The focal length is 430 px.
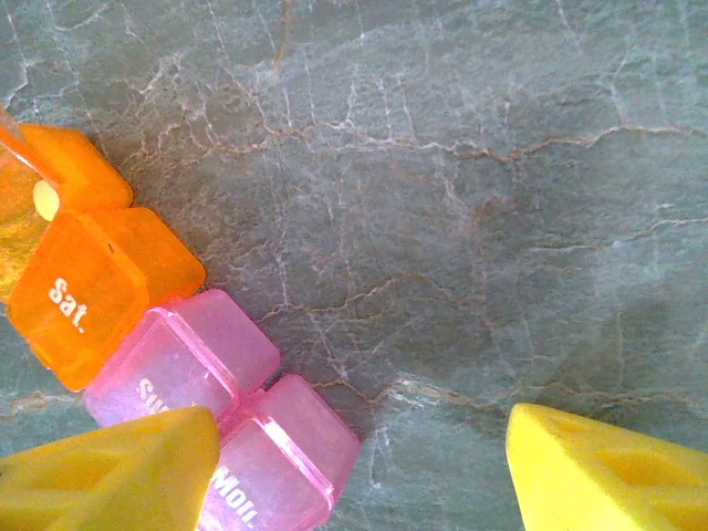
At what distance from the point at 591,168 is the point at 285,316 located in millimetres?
74

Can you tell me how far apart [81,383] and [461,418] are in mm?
89

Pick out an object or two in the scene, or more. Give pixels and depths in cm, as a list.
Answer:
- grey marbled table (465,166): 8.7 cm

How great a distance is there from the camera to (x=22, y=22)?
0.114 m

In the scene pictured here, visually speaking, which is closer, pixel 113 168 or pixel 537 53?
pixel 537 53

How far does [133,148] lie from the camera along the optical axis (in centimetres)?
11.1

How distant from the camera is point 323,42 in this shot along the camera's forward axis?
0.297 feet

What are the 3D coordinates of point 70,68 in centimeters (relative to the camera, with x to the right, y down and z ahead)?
(-7.6, -5.1, 11.3)

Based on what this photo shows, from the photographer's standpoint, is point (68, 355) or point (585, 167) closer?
point (585, 167)

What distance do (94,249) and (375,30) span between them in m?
0.075

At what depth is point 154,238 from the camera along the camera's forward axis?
10.3 centimetres

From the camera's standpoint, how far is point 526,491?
85mm

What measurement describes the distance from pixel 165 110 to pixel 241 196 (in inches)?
1.15

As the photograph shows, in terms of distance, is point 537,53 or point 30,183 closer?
point 537,53

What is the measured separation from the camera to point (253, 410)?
0.090 meters

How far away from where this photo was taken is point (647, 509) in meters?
0.055

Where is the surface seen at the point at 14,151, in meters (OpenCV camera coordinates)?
(-0.076, -0.025, 0.095)

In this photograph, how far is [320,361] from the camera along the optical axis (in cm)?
10.6
